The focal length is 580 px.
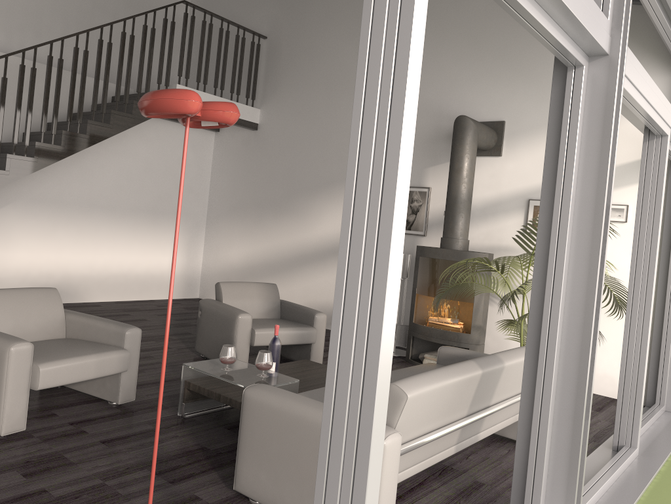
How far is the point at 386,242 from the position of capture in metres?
1.35

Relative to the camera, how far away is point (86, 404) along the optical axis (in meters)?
3.87

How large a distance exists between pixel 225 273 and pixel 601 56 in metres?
7.18

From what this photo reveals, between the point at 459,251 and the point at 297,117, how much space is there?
3522 millimetres

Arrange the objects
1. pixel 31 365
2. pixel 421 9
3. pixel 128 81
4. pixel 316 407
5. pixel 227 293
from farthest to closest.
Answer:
pixel 128 81
pixel 227 293
pixel 31 365
pixel 316 407
pixel 421 9

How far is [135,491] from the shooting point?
2.76 m

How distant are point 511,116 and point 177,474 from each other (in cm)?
493

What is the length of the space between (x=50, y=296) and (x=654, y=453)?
14.2ft

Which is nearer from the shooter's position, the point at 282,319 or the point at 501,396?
the point at 501,396

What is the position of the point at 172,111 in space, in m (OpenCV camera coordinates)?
(-0.60, -0.44, 2.15)

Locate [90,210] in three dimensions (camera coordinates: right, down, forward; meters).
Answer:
(-3.30, -0.26, 7.83)

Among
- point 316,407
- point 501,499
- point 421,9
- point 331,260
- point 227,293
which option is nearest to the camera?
point 421,9

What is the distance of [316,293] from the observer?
7.83 metres

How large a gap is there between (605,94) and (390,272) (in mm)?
1782

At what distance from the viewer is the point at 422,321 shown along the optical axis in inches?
249

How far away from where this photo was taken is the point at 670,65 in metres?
5.35

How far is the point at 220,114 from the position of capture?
2.27 metres

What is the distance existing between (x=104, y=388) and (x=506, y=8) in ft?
11.2

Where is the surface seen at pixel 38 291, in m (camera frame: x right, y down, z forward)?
(-2.06, 0.43, 4.03)

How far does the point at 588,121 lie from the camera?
2.62m

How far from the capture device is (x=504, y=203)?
6260 mm

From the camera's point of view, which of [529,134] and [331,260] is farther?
[331,260]

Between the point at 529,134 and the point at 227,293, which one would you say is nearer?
the point at 227,293
